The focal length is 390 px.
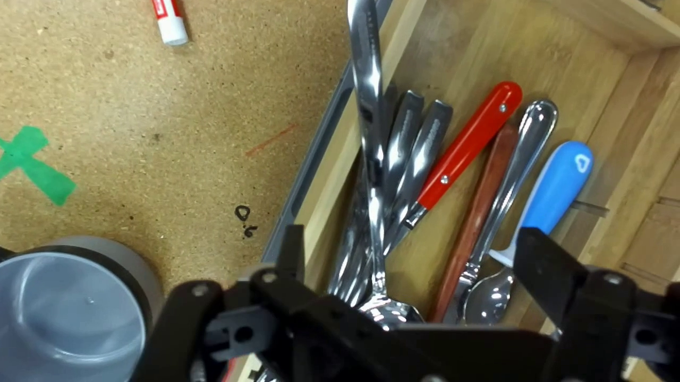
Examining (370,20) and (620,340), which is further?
(370,20)

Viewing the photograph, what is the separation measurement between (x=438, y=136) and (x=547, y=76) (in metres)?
0.081

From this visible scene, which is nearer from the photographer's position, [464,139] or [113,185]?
[464,139]

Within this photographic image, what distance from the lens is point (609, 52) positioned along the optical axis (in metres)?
0.229

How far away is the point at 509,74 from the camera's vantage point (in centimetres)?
21.9

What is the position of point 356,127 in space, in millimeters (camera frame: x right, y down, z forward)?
(7, -29, 175)

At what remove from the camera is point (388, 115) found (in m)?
0.183

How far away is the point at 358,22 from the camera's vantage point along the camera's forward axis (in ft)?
0.507

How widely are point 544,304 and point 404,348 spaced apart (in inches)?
3.39

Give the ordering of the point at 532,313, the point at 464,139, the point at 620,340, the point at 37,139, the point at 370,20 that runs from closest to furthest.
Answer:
the point at 620,340 < the point at 370,20 < the point at 464,139 < the point at 532,313 < the point at 37,139

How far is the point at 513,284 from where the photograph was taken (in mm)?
239

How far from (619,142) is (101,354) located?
408mm

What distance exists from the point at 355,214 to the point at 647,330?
117 millimetres

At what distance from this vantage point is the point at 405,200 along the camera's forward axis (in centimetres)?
20.3

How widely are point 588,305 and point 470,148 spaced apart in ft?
0.410

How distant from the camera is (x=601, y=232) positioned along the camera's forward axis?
0.216m

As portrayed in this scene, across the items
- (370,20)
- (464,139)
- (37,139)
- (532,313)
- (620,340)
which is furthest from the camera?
(37,139)

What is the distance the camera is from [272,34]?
31.6 centimetres

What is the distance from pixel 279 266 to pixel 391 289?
0.121 m

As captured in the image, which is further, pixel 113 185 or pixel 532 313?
pixel 113 185

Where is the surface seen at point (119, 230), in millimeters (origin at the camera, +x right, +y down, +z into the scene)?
(-182, 31, 322)

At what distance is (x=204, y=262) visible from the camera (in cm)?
33.8

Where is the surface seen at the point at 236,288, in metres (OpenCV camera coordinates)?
(-0.031, 0.029, 0.118)
